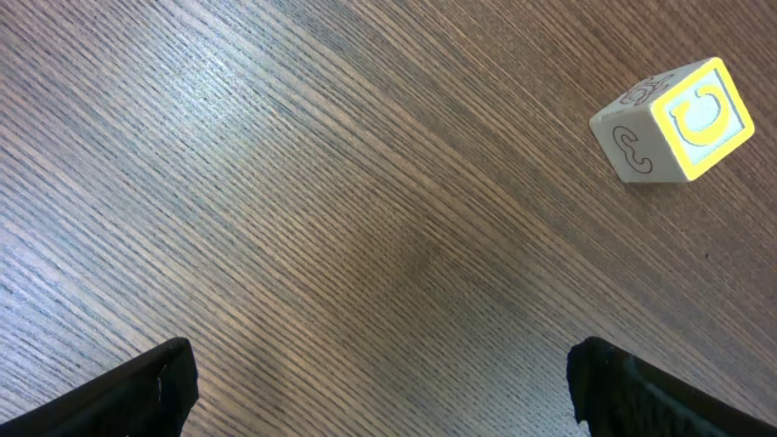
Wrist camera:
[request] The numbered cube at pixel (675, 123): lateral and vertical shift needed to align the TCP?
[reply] right: 3.7 inches and up: 1.8 inches
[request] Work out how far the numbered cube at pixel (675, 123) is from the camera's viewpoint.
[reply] 5.0 inches
